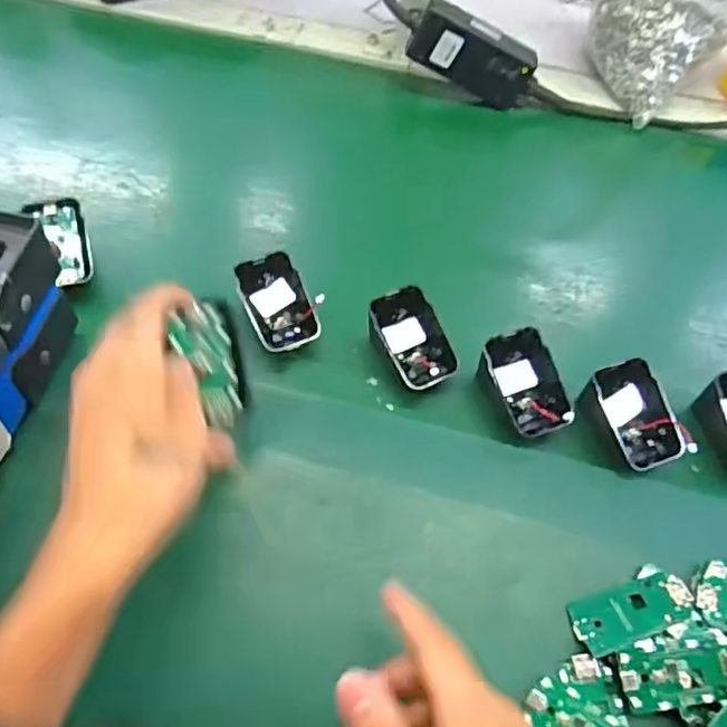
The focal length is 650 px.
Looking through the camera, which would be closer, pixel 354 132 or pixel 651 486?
pixel 651 486

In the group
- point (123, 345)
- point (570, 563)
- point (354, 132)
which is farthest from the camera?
point (354, 132)

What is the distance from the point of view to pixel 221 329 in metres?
0.371

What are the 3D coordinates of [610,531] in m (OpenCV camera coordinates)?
(0.153, 0.105, 0.408)

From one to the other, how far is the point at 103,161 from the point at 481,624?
1.569ft

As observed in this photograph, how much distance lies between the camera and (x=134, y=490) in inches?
10.91

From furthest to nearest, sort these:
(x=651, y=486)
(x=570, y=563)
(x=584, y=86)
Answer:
1. (x=584, y=86)
2. (x=651, y=486)
3. (x=570, y=563)

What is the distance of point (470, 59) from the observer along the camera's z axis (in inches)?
24.11

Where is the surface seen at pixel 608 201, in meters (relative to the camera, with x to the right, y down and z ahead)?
(0.283, -0.187, 0.774)

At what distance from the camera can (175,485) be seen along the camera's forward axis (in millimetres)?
287

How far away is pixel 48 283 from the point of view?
38.3 cm

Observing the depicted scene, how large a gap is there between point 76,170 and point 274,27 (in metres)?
0.277

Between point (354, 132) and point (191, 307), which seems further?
point (354, 132)

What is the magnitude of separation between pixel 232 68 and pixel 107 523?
0.563m

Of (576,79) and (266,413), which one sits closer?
(266,413)

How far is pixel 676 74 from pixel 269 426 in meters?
0.524

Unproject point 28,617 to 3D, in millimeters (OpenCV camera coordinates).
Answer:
(-136, 103, 252)

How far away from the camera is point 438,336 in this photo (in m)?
0.449

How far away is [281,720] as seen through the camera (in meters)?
0.330

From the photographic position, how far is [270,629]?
34.9 cm

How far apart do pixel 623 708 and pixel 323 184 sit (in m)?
0.628

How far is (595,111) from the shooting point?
0.654 metres

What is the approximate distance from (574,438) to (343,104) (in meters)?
0.481
